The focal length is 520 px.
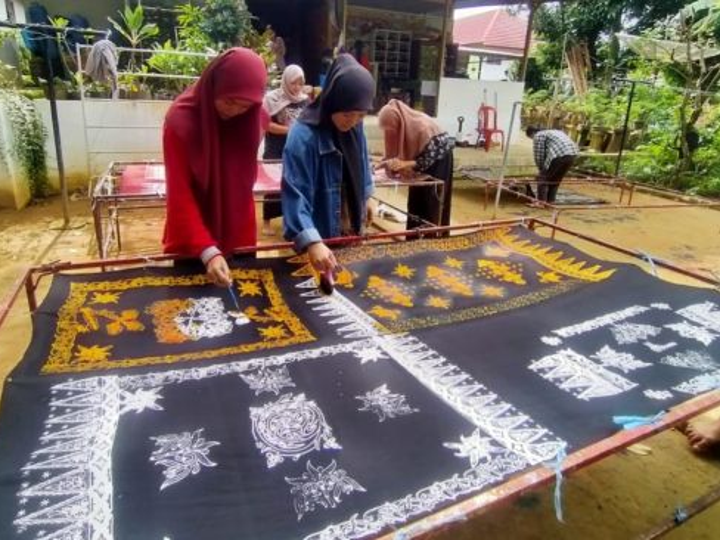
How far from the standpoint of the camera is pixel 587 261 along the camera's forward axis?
2170mm

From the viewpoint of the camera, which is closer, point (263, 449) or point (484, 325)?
point (263, 449)

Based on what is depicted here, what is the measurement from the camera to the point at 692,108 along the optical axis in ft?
23.8

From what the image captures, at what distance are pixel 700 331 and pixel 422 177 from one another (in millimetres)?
2505

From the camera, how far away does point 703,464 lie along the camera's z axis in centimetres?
219

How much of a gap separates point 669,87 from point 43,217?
775 centimetres

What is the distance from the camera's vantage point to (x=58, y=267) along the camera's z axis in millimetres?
1690

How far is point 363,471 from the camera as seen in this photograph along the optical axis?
3.42 feet

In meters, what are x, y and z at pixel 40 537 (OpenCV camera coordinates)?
(-0.52, 0.43, 0.84)

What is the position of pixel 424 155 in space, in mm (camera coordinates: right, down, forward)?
(484, -863, 3967)

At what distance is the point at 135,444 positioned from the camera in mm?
1073

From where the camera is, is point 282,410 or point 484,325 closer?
point 282,410

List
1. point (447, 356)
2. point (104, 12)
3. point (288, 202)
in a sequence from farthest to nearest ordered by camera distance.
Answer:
point (104, 12) → point (288, 202) → point (447, 356)

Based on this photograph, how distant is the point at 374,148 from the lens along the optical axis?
24.5 feet

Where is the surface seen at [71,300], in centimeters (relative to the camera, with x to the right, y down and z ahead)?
(-88, 9, 158)

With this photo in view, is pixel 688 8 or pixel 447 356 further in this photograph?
pixel 688 8

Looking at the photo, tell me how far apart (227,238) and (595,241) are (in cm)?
154

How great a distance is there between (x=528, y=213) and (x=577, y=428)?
5.39 meters

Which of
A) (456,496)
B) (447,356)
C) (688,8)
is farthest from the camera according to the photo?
(688,8)

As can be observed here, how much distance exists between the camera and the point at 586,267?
7.00 ft

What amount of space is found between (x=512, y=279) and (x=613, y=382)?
68 cm

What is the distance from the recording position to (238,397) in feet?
4.10

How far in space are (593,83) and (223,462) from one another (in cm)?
1323
